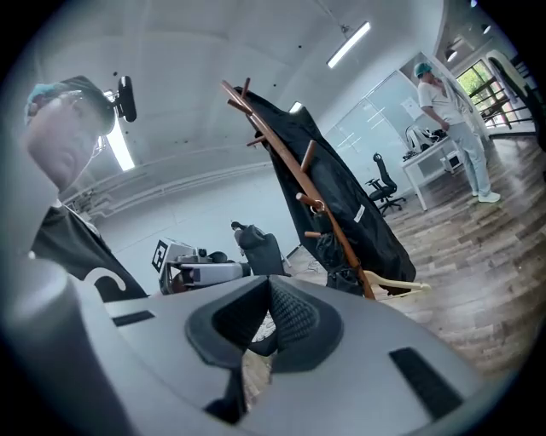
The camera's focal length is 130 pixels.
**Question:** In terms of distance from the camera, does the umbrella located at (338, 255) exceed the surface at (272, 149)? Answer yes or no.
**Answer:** no

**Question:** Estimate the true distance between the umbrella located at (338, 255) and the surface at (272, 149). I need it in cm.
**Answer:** 39

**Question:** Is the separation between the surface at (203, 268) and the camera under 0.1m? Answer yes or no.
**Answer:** no

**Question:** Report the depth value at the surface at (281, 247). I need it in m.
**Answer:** 3.66

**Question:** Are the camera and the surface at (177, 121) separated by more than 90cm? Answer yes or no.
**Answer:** yes

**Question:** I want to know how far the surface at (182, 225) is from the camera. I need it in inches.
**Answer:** 102

